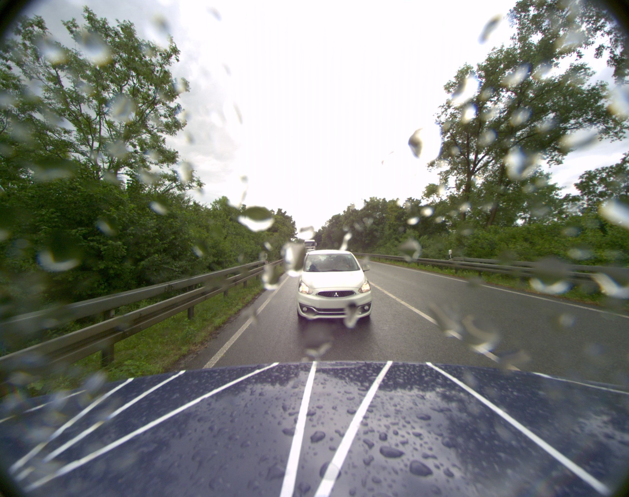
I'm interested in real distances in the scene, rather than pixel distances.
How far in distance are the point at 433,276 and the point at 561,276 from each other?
4.64m

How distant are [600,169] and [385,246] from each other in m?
23.5

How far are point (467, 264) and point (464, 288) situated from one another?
5547mm

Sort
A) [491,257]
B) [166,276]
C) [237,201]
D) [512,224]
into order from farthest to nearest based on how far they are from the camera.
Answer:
[237,201], [512,224], [491,257], [166,276]

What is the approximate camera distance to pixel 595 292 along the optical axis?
5.90 m

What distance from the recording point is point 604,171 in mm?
23648

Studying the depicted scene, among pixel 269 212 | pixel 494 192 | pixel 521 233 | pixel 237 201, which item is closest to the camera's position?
pixel 521 233

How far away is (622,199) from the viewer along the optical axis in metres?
24.2

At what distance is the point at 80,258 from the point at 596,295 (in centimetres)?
1263

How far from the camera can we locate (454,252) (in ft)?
47.7

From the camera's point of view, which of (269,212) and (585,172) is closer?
(585,172)

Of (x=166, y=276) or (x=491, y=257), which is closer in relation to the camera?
(x=166, y=276)

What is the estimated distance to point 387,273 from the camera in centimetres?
1345

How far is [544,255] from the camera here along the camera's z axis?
8737 mm

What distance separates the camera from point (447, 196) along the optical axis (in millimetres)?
29365

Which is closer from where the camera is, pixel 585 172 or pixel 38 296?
pixel 38 296

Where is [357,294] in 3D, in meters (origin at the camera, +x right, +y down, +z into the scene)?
(0.86, 0.90, 4.56)

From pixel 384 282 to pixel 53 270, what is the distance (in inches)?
413

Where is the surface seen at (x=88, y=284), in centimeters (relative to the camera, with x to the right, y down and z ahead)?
(-510, 76, 496)

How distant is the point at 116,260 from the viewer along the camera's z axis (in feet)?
16.7

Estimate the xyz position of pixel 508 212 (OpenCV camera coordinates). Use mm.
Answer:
(23246, -4574, 26558)

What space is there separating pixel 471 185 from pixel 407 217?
8.35 m

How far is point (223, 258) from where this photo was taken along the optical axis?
33.8 feet
